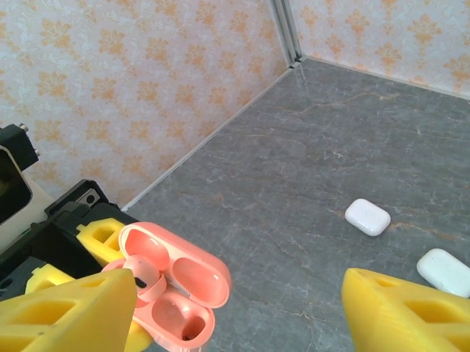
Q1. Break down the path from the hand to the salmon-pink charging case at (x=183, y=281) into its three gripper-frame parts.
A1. 2.5 centimeters to the left, then 3.1 centimeters down, then 2.9 centimeters forward.

